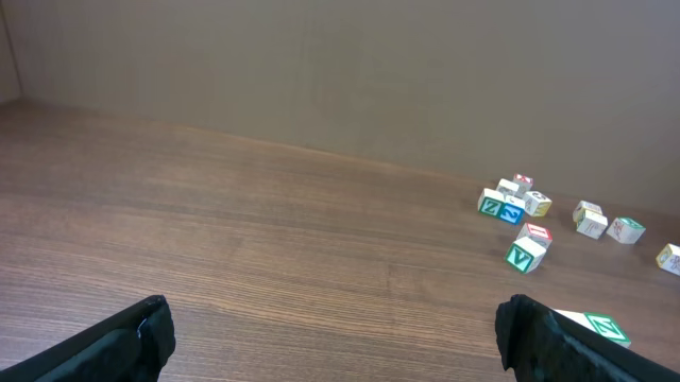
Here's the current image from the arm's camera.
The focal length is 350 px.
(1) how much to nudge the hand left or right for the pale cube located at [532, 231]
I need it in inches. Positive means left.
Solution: -10
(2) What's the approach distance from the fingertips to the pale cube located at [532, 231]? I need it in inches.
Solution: 12
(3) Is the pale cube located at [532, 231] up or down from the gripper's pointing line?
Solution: down
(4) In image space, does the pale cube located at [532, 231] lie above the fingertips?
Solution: yes
